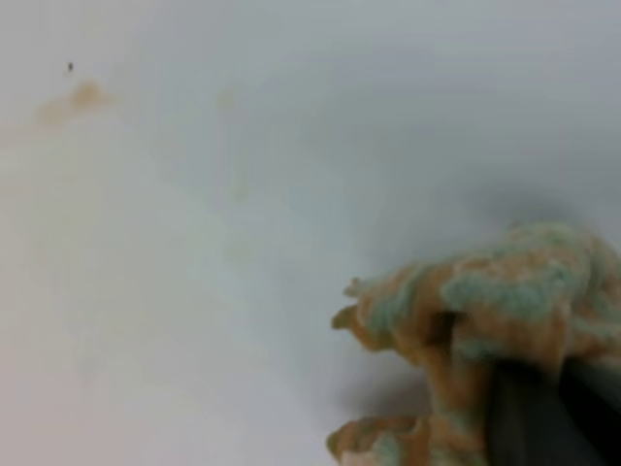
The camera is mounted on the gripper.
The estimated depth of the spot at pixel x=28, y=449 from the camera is 22.0 centimetres.
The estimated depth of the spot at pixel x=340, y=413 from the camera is 20.9 centimetres.
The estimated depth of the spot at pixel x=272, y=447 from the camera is 20.9 centimetres.
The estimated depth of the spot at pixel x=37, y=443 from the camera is 22.1 centimetres.
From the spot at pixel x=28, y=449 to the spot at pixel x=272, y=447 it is 9.2 centimetres.
